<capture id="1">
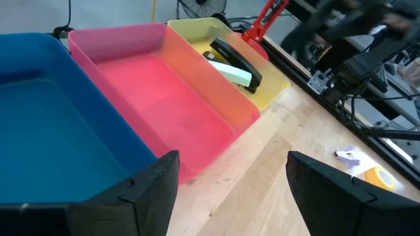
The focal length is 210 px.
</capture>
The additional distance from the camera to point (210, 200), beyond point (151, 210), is 22.4 cm.
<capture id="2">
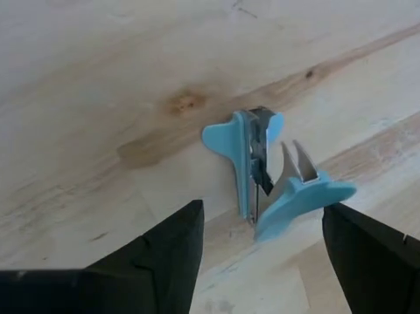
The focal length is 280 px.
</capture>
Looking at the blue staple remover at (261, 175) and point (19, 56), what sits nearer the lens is point (19, 56).
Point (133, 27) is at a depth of 9.8 cm.
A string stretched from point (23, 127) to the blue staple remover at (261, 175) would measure 8.7 cm.
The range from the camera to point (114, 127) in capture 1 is 24.6 cm.
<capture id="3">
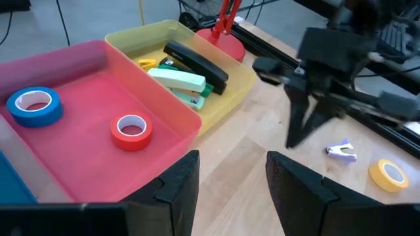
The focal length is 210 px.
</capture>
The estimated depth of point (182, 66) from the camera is 45.8 cm.
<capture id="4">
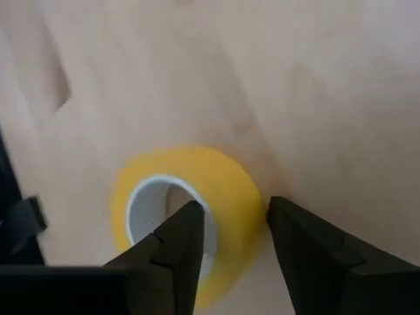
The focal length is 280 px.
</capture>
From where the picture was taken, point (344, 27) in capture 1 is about 32.2 cm away.
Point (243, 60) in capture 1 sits 48.8 cm from the camera.
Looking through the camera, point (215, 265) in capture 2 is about 13.9 cm away.
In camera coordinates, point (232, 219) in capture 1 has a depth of 29.0 cm.
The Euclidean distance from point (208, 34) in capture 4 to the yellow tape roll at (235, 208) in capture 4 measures 6.0 cm.
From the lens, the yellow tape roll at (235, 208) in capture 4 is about 9.3 cm away.
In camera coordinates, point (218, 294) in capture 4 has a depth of 9.8 cm.
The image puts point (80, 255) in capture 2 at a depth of 11.7 cm.
